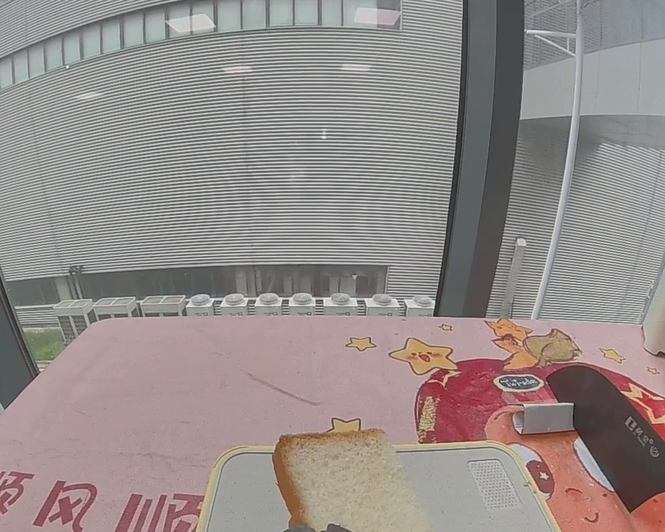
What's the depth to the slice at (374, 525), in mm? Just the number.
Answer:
81
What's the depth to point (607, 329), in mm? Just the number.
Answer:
535
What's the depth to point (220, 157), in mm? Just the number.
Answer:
780
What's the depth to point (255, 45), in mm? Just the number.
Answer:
708
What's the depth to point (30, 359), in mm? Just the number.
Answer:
924
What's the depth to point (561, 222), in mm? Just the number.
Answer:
824
